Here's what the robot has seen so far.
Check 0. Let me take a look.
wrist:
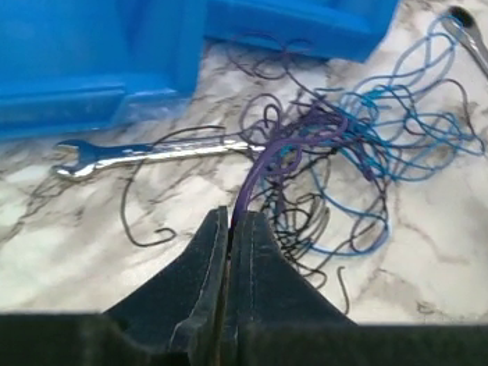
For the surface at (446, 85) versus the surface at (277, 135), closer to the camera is the surface at (277, 135).
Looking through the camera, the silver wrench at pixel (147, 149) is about 12.9 inches away.
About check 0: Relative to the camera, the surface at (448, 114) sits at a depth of 17.2 inches.
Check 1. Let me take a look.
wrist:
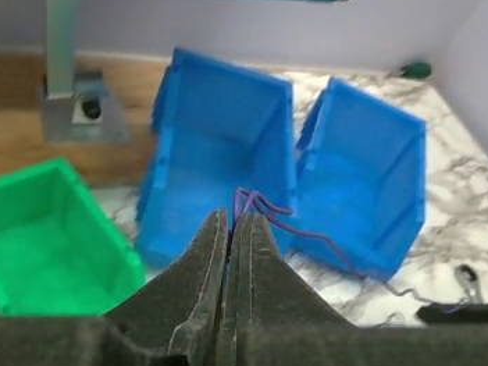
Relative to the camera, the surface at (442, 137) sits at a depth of 38.0 inches.
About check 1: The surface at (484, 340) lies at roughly 1.3 inches from the camera.
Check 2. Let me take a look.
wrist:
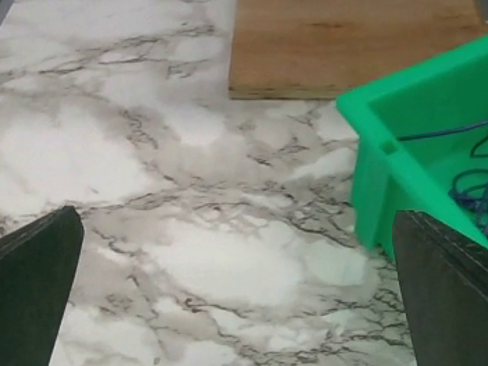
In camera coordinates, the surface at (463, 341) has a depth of 4.0 inches.
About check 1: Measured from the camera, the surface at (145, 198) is 22.2 inches away.
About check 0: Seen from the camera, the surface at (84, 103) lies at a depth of 11.0 inches.
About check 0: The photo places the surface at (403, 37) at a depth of 18.3 inches.
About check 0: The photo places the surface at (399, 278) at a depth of 13.7 inches.
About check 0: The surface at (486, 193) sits 16.1 inches from the camera.
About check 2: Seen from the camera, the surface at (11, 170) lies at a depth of 12.9 inches.
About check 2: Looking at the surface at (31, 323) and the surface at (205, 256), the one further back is the surface at (205, 256).
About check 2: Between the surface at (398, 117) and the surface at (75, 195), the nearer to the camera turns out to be the surface at (398, 117).
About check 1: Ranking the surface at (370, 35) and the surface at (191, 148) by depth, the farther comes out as the surface at (370, 35).
